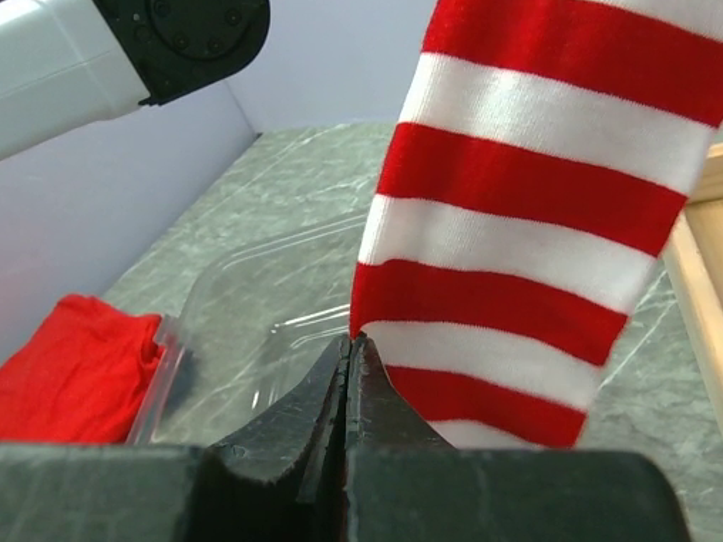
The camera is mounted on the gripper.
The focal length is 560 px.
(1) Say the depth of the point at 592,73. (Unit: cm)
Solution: approximately 12.2 cm
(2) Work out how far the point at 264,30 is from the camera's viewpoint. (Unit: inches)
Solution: approximately 9.2 in
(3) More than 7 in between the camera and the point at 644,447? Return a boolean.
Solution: true
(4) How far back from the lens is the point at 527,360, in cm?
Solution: approximately 14.3 cm
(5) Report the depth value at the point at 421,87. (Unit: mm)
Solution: approximately 127 mm
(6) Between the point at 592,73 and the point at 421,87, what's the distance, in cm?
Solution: approximately 3.8 cm
